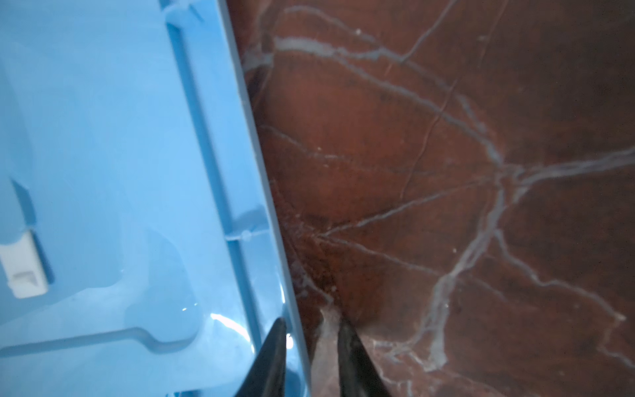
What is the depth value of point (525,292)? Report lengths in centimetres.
Depth: 8.7 centimetres.
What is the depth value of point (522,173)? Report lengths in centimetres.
Depth: 7.9 centimetres.
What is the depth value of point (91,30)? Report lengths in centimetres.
Depth: 8.0 centimetres.
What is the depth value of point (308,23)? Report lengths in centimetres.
Depth: 7.9 centimetres.
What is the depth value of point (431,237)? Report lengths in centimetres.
Depth: 8.7 centimetres.
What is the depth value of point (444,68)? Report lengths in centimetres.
Depth: 7.6 centimetres.
